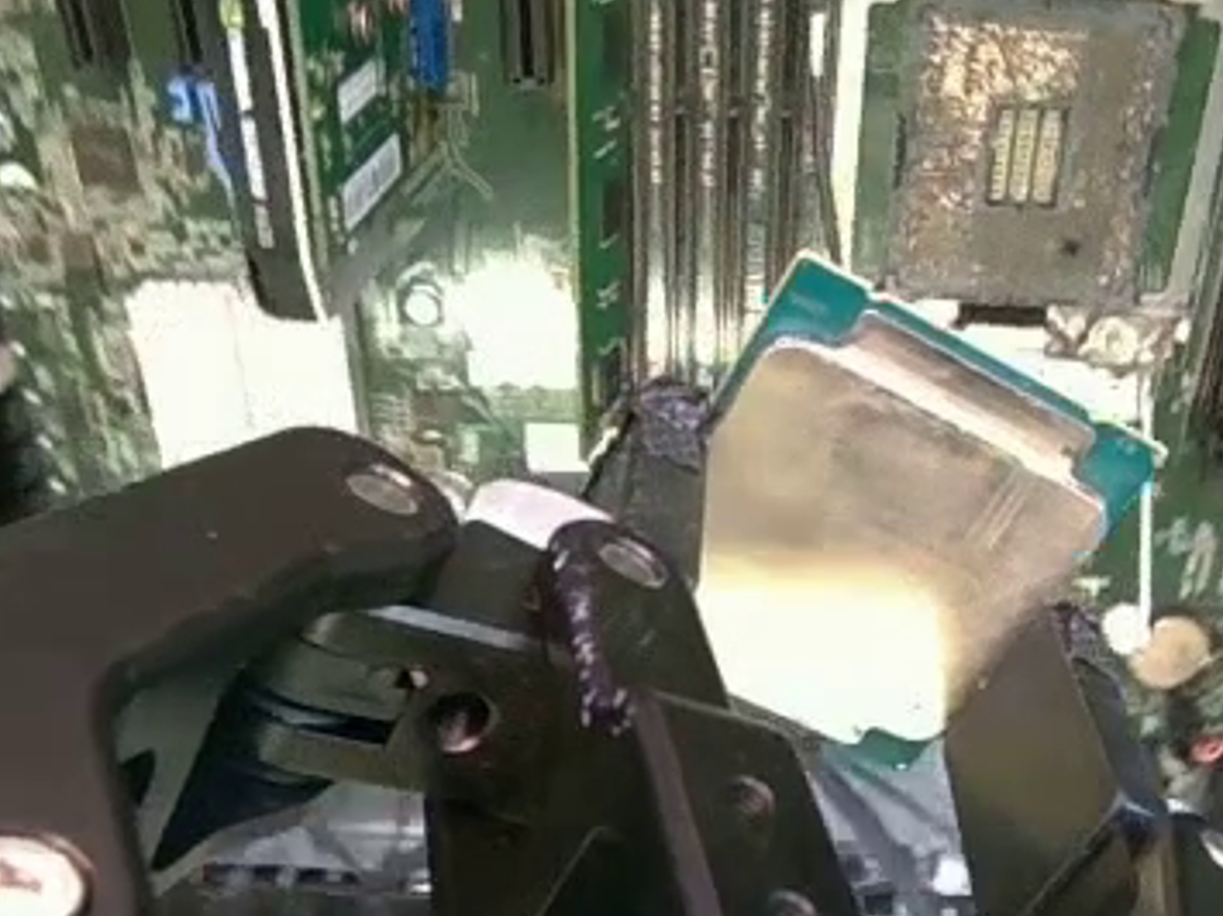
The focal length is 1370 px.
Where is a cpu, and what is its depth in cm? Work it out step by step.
Pixel: (890, 525)
Endpoints: (707, 438), (1027, 614)
Span in the image = √((1027 − 707)² + (614 − 438)²) = 365 px
True span ≈ 4.1 cm
Distance from the camera = focal length × true span / span in the image = 1370 × 4.1 / 365 = 15.4 cm
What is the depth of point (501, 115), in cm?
26.4
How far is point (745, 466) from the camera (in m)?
0.139
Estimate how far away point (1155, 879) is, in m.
0.115
